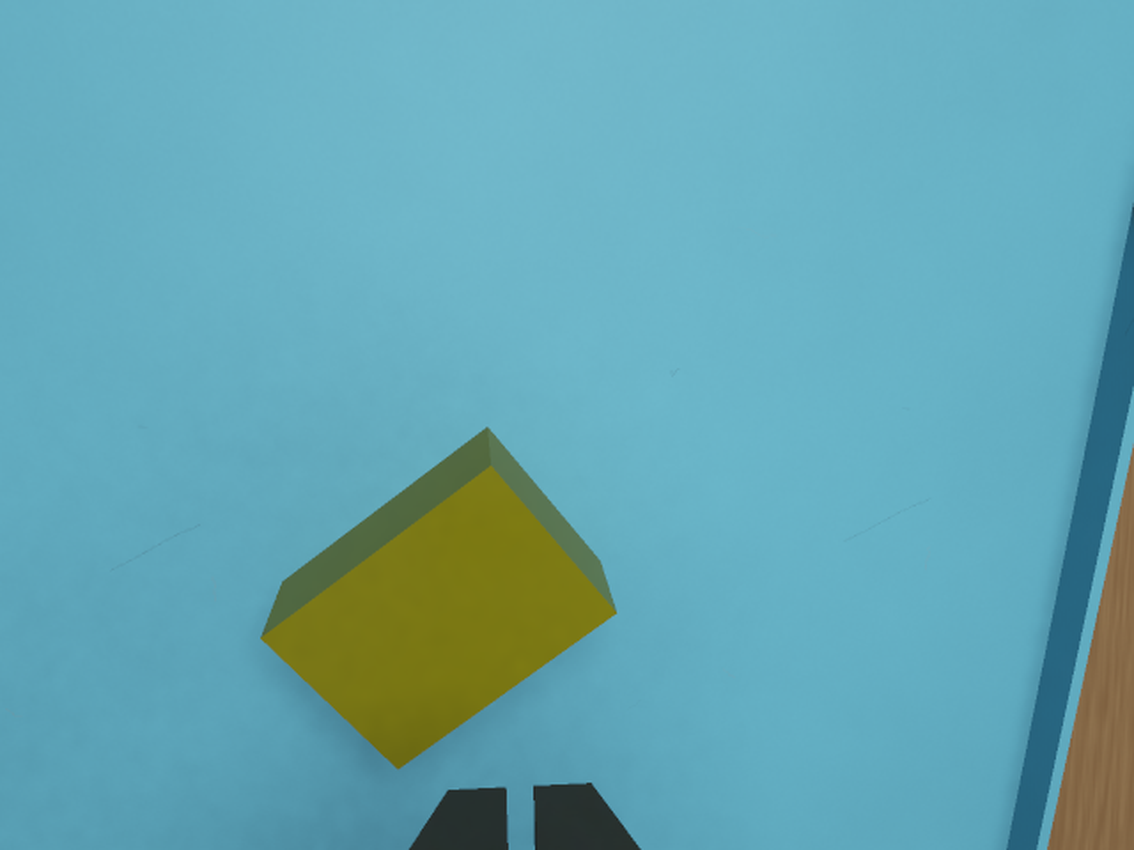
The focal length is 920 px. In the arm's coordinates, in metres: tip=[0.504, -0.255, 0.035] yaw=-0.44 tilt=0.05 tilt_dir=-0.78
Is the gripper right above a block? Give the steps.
Block: at (440, 601)
Where the gripper would land: (505, 645)
Gap right in the image ~ -0.011 m
Gap up in the image ~ 0.009 m
Image right, in the arm's axes = (cos(yaw), sin(yaw)) = (cos(-0.44), sin(-0.44)) = (0.905, -0.426)
Image up, in the arm's axes = (-sin(yaw), cos(yaw)) = (0.426, 0.905)
Move = gap right * image right + gap up * image up = -0.011 * (0.905, -0.426) + 0.009 * (0.426, 0.905) = (-0.006, 0.013) m
Goal = tip + move = (0.504, -0.255) + (-0.006, 0.013) = (0.498, -0.242) m
Length of the move = sqrt((-0.006)**2 + 0.013**2) = 0.014 m
Lined up (within 0.02 m)? 0.014 < 0.02, so yes
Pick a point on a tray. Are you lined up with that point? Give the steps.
Tray: at (654, 330)
Where the gripper would land: (505, 645)
Gap right in the image ~ 0.028 m
Gap up in the image ~ 0.049 m
Image right, in the arm's axes = (cos(yaw), sin(yaw)) = (cos(-0.44), sin(-0.44)) = (0.905, -0.426)
Image up, in the arm's axes = (-sin(yaw), cos(yaw)) = (0.426, 0.905)
Move = gap right * image right + gap up * image up = 0.028 * (0.905, -0.426) + 0.049 * (0.426, 0.905) = (0.046, 0.032) m
Goal = tip + move = (0.504, -0.255) + (0.046, 0.032) = (0.550, -0.223) m
Length of the move = sqrt(0.046**2 + 0.032**2) = 0.056 m
Lined up (within 0.02 m)? 0.056 >= 0.02, so no
